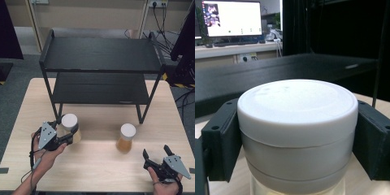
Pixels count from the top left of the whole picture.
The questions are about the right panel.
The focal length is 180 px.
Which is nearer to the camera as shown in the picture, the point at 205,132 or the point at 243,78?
the point at 205,132

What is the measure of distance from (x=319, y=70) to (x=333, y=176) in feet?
0.653

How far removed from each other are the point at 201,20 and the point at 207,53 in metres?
0.514

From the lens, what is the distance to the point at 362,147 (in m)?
0.085

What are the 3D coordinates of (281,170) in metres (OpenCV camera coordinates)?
(-0.004, 0.029, 0.069)

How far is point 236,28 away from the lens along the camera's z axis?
1800mm

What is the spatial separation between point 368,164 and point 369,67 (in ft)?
0.860

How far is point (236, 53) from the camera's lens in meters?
1.548

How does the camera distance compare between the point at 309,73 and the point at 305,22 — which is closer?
the point at 309,73

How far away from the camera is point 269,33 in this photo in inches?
78.21

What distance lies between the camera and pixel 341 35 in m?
1.241

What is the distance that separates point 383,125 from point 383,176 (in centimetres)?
2.2

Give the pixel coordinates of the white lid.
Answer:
(296, 106)

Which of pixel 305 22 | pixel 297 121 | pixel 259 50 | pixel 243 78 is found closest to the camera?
pixel 297 121

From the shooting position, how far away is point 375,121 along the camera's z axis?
7.9 cm

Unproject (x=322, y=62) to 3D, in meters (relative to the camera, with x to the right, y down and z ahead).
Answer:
(0.053, -0.065, 0.327)

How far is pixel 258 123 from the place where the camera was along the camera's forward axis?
0.218ft

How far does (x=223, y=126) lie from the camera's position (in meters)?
0.072
